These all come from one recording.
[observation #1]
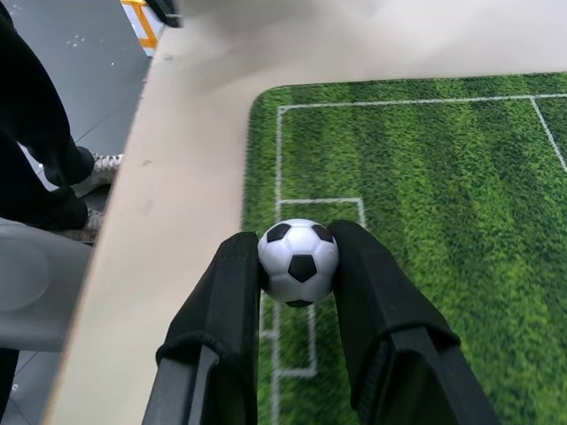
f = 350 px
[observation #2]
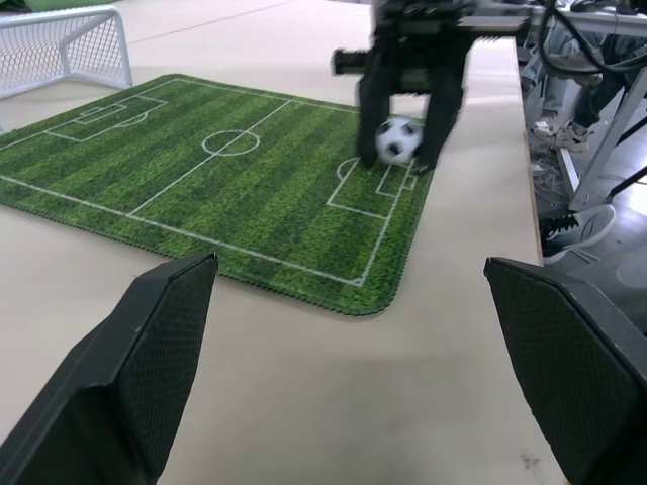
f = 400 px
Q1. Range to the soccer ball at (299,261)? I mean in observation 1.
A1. about 82 millimeters

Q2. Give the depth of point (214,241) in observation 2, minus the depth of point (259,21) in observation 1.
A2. -38 millimeters

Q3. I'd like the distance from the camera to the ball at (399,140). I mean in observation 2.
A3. about 210 millimeters

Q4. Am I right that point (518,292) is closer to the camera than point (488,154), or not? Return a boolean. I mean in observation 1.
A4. true

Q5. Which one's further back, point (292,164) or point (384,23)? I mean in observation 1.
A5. point (384,23)

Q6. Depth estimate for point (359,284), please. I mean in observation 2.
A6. about 145 millimeters

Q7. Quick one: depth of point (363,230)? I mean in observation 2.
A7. about 172 millimeters

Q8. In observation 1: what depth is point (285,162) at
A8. about 145 millimeters

